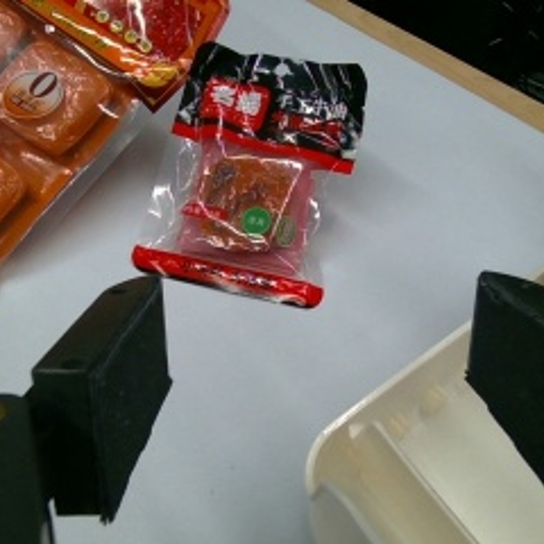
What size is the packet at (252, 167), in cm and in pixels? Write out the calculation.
Actual span ≈ 14.5 cm
Opposite edges: (224, 288), (278, 58)
Apparent span = √((278 − 224)² + (288 − 58)²) = 236 px
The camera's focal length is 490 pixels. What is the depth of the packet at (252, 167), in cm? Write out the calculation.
Distance from the camera = focal length × actual span / apparent span = 490 × 14.5 / 236 = 30.1 cm
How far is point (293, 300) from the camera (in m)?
0.282
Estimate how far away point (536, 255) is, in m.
0.313
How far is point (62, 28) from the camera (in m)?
0.286
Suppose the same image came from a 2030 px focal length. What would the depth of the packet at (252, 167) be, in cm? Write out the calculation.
Distance from the camera = focal length × actual span / apparent span = 2030 × 14.5 / 236 = 124.7 cm
